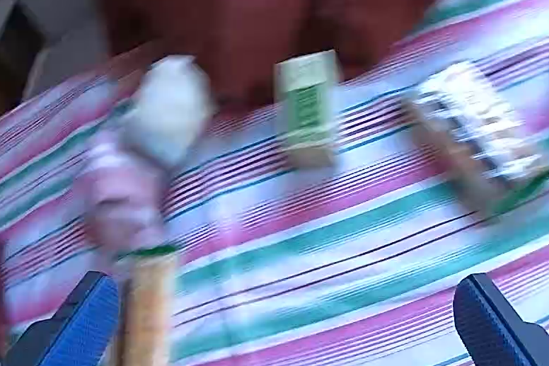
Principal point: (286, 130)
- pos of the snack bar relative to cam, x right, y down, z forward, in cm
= 11.8, -0.6, 24.5
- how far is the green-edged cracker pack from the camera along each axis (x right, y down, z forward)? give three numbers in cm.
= -9.1, 11.8, 25.3
